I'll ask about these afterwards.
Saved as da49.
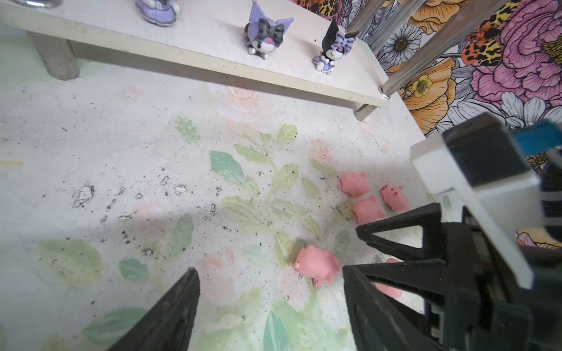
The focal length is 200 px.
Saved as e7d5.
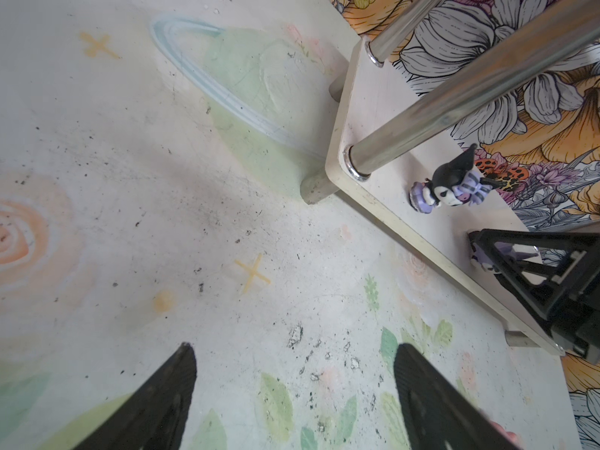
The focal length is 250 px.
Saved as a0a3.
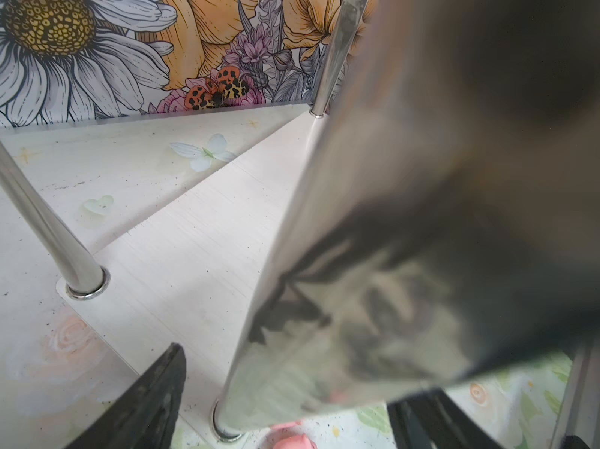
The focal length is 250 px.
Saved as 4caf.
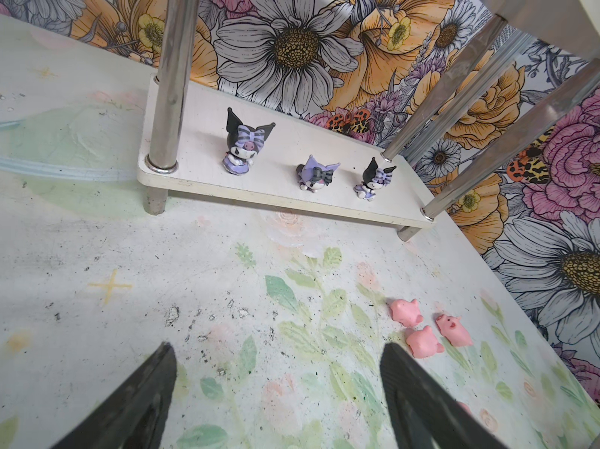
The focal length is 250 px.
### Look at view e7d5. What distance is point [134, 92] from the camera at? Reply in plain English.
Maybe 179 millimetres.

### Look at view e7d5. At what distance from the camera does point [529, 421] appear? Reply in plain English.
Depth: 414 millimetres.

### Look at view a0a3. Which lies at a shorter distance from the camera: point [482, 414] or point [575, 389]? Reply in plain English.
Closer: point [482, 414]

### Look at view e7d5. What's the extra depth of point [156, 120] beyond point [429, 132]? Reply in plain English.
It's 25 millimetres farther away.

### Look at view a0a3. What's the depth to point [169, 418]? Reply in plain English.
The camera is 82 millimetres from point [169, 418].

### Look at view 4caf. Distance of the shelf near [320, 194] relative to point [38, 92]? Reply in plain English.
My estimate is 388 millimetres.

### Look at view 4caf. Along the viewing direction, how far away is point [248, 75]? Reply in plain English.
Around 566 millimetres.

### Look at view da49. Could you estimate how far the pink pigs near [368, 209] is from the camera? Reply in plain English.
Around 277 millimetres.

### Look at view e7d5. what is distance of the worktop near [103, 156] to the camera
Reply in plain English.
Close to 157 millimetres.

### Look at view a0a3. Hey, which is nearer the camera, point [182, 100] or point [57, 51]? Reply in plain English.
Should be point [57, 51].

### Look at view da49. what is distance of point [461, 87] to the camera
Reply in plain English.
Depth: 574 millimetres.

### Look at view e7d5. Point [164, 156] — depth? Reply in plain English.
Maybe 180 millimetres.

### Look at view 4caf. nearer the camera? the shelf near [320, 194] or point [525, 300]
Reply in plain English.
The shelf near [320, 194], it seems.

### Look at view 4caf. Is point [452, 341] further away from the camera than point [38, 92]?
Yes

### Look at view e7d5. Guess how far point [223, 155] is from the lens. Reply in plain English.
It's about 209 millimetres away.

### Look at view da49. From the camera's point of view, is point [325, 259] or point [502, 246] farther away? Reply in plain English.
Point [325, 259], it's more distant.

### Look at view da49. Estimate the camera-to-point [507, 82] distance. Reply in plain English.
The camera is 502 millimetres from point [507, 82].

